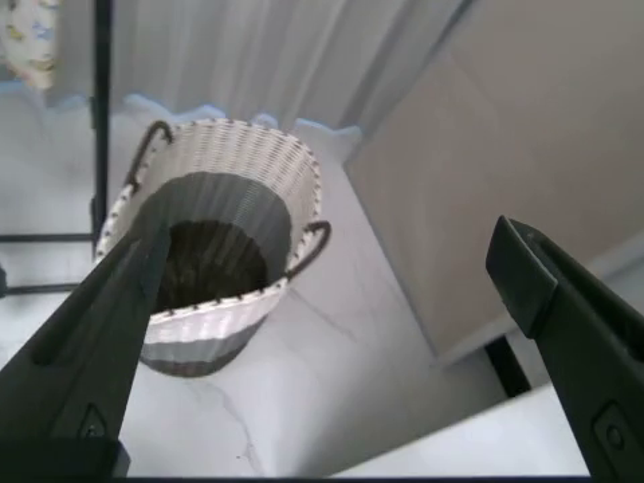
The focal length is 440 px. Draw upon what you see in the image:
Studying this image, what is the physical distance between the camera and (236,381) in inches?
40.84

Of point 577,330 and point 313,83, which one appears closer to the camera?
point 577,330

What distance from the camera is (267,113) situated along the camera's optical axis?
162.4 centimetres

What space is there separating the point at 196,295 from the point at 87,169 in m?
0.521

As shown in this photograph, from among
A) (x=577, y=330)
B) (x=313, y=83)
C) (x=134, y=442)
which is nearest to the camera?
(x=577, y=330)

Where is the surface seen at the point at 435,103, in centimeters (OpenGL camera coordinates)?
(35.0, 42.8, -136.0)

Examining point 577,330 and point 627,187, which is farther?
point 627,187

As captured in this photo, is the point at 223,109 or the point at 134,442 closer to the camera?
the point at 134,442

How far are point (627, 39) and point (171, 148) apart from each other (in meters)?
0.969

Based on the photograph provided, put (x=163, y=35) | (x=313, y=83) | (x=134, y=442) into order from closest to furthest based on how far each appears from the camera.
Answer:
1. (x=134, y=442)
2. (x=163, y=35)
3. (x=313, y=83)

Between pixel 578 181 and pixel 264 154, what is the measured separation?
0.716 m

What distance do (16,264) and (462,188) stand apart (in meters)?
1.184

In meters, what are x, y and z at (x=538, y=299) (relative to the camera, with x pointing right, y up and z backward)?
(0.078, -0.021, -0.160)

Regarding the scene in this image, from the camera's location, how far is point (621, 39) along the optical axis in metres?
0.942

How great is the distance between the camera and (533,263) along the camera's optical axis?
16.5cm

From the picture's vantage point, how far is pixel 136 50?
126.7cm

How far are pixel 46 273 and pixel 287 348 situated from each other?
62.4cm

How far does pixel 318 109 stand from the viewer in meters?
1.676

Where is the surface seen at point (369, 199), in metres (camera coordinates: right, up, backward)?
(0.172, 0.156, -1.602)

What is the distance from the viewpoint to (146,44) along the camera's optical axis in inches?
49.90

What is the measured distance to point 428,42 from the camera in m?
1.529

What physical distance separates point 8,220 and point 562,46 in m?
1.411

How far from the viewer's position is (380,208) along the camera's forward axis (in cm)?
155.3
